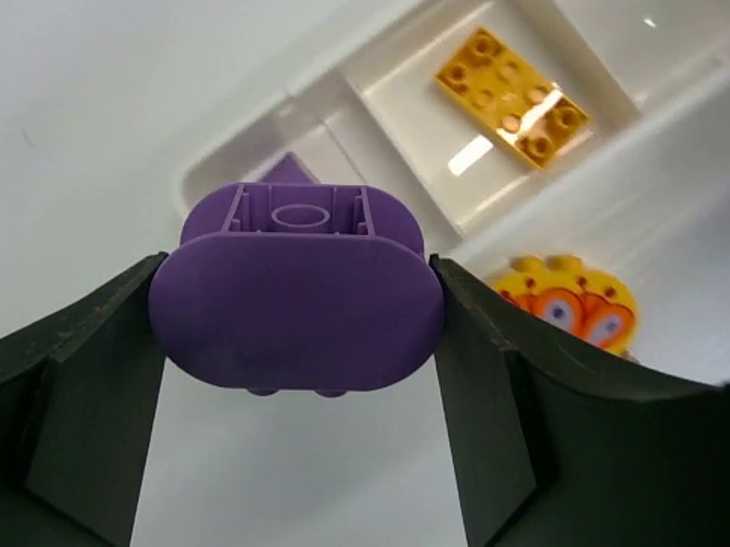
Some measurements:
Query: If the rule is 'grab the yellow-orange brick @ <513, 101> unless it is farther from the camera than the purple brick @ <296, 308>', should the yellow-orange brick @ <513, 101> be grabbed?
(A) no
(B) yes
Result: A
Query: Would choosing the yellow-orange brick @ <513, 101> be an error if the request was for whichever of the yellow-orange brick @ <513, 101> and the purple brick @ <296, 308> is further right in the image?
(A) yes
(B) no
Result: B
Query: If you ran np.fliplr on the photo, which side would the yellow-orange brick @ <513, 101> appear on, right or left?
(A) left
(B) right
Result: A
Query: Raising the minimum range of a depth filter until one of the yellow-orange brick @ <513, 101> or the purple brick @ <296, 308> is dropped, which goes first?
(A) the purple brick
(B) the yellow-orange brick
Result: A
